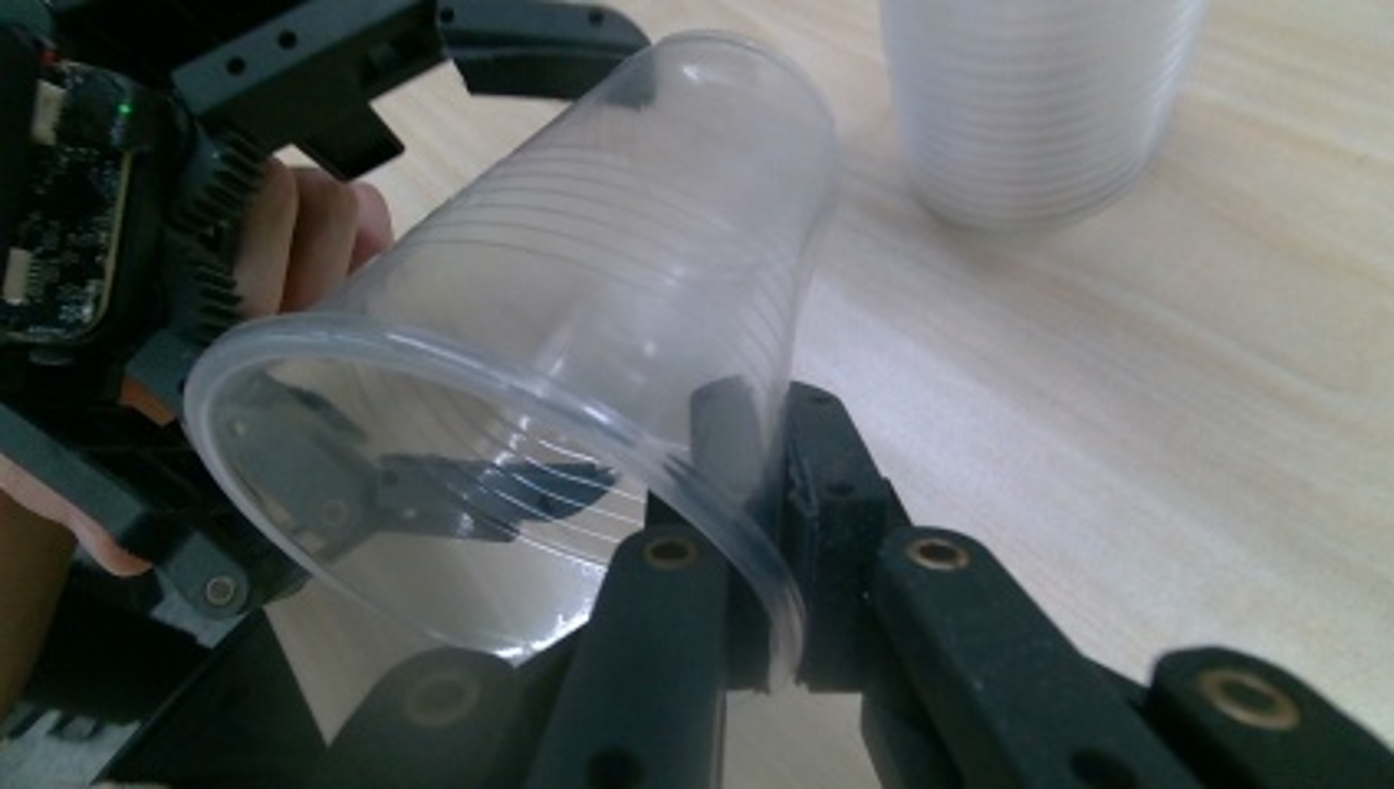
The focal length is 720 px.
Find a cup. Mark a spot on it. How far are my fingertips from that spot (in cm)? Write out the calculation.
Where the fingertips would meet: at (752, 435), depth ≈ 11.2 cm
Cup: at (1033, 83), depth ≈ 15.5 cm
Ahead = object depth − fingertip depth = 15.5 − 11.2 = 4.3 cm
Right of the fingertips ≈ 6.5 cm
Down from the fingertips ≈ -7.4 cm
Straight-line distance = √(ahead² + right² + down²) = √(4.3² + 6.5² + (-7.4)²) = 10.7 cm
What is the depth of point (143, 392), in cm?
13.1
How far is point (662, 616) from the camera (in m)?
0.06
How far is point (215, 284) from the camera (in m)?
0.13
